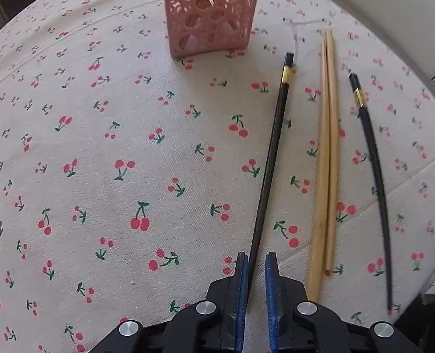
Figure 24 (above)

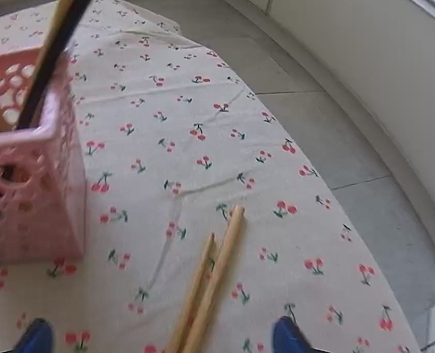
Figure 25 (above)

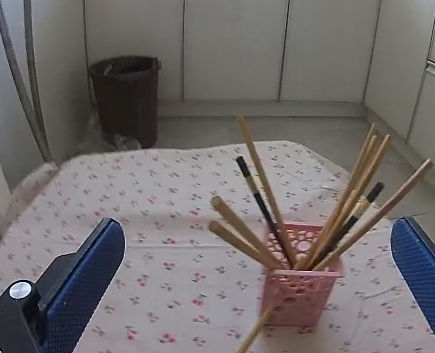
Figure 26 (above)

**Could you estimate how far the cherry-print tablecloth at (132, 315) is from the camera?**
35.3 centimeters

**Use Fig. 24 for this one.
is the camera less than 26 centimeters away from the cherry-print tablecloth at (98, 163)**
yes

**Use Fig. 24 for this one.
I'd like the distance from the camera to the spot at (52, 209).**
14.2 centimeters

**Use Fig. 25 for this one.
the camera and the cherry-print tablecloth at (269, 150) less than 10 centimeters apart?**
no

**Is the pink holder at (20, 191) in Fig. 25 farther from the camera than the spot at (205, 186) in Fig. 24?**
no

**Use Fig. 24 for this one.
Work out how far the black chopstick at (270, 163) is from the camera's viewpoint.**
15.4 centimeters

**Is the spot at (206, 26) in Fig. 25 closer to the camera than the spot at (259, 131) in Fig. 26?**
yes

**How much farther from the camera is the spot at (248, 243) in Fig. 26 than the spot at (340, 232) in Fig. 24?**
10.5 centimeters

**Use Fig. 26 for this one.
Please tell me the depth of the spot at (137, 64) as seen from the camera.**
116.3 centimeters

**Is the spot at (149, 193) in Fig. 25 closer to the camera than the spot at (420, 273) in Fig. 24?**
no

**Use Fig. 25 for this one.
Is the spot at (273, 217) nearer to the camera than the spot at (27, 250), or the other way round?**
the spot at (27, 250)

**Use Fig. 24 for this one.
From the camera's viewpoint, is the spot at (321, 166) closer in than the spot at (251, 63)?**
yes

